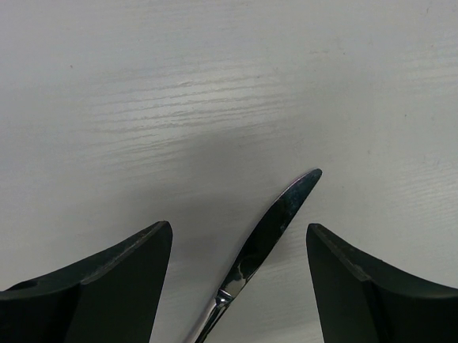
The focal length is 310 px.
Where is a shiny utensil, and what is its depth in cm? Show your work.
Location: (270, 229)
Edge pixels: (231, 268), (248, 280)
Size in the image = √((248 − 231)² + (280 − 268)²) = 21 px
True size ≈ 1.2 cm
Depth = focal length × true size ÷ size in the image = 310 × 1.2 ÷ 21 = 17.7 cm
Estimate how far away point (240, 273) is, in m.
0.179
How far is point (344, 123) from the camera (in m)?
0.175
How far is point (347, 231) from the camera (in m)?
0.185
